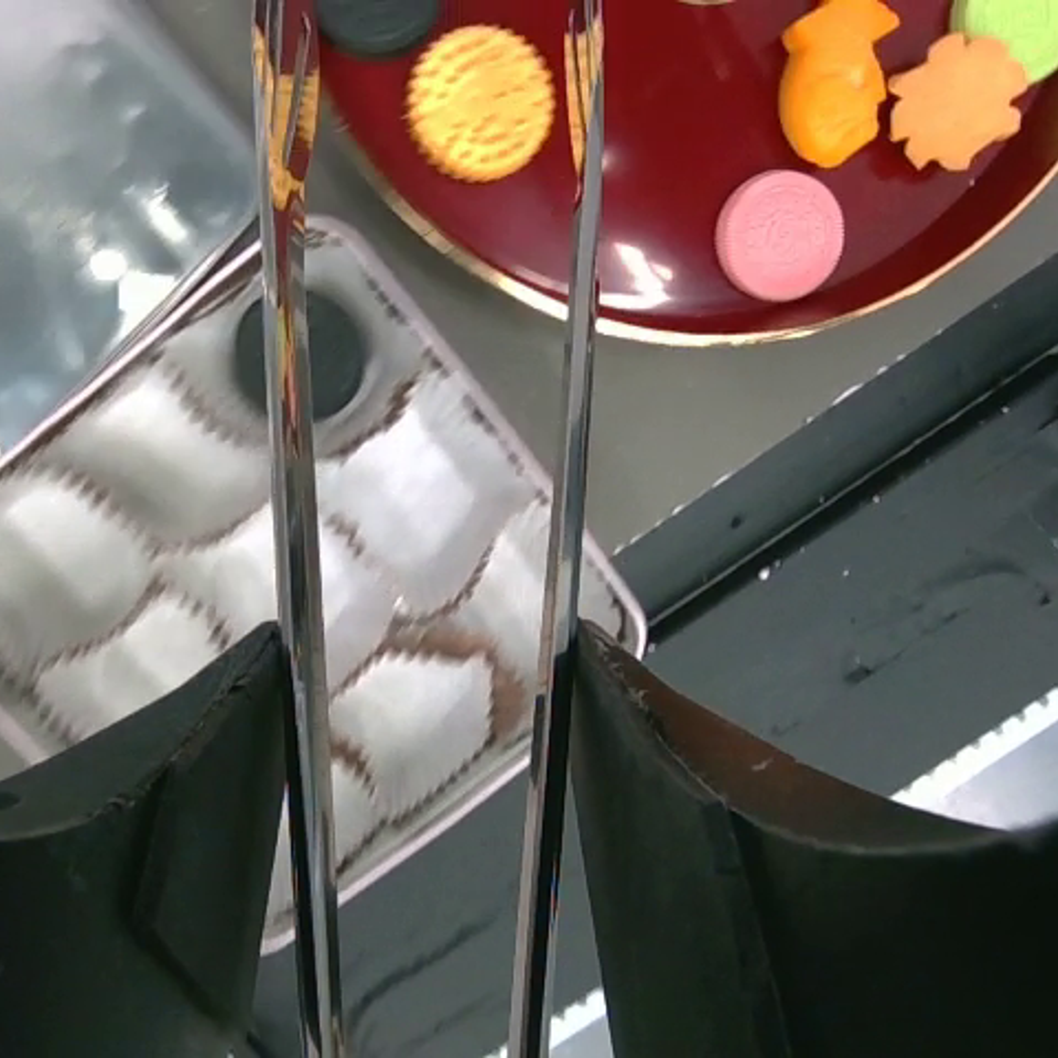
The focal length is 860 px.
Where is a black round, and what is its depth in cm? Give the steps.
Pixel: (358, 31)
Opposite edges: (322, 29), (430, 29)
Apparent size = 430 - 322 = 108 px
True size ≈ 3.5 cm
Depth = focal length · true size / apparent size = 860 · 3.5 / 108 = 27.9 cm
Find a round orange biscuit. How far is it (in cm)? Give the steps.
Pixel: (481, 100)
Opposite edges: (406, 104), (552, 104)
Apparent size = 552 - 406 = 146 px
True size ≈ 4.9 cm
Depth = focal length · true size / apparent size = 860 · 4.9 / 146 = 28.9 cm
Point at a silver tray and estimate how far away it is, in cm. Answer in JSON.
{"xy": [433, 494], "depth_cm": 29.7}
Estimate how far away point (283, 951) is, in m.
0.35
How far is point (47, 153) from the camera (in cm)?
29.0
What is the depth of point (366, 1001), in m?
0.36
